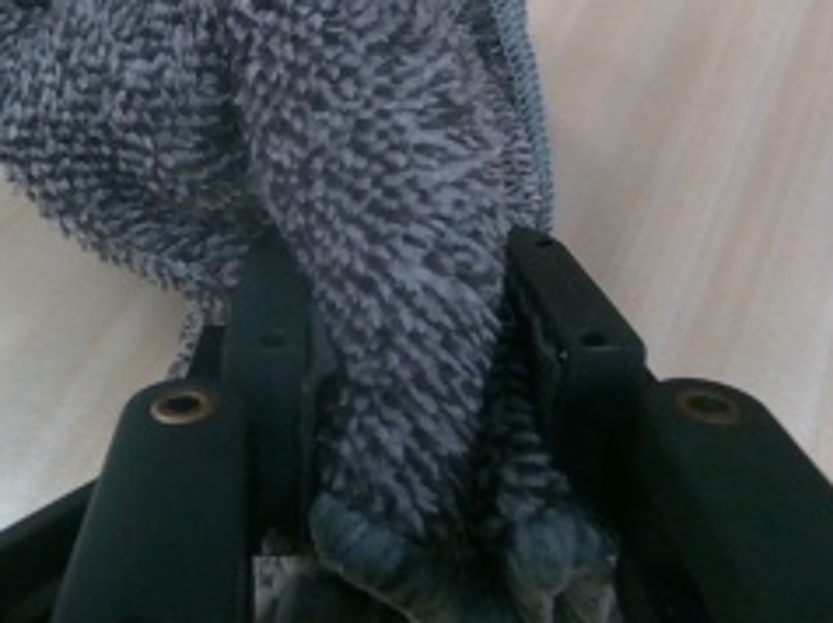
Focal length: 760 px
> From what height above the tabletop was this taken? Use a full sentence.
The camera is 0.135 m above the tabletop.
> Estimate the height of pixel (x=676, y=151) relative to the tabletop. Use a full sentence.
Relative to the tabletop, the height of pixel (x=676, y=151) is 0.000 m.
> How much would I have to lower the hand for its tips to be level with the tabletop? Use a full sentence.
To bring its tips level with the tabletop, the hand must descend 0.033 m.
